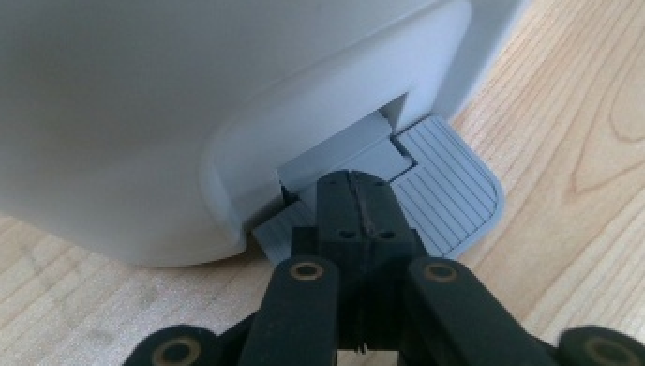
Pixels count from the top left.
The point at (x=514, y=143) vs the point at (x=297, y=263): is the first one nearer the camera? Yes or no?
=> No
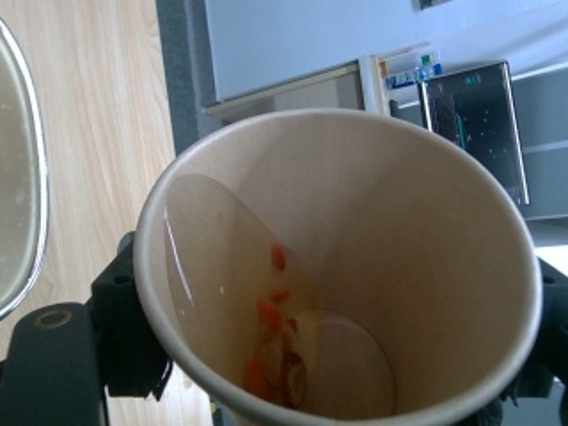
The point at (x=94, y=126) vs the point at (x=323, y=281): is the first one nearer the camera? Yes or no?
=> No
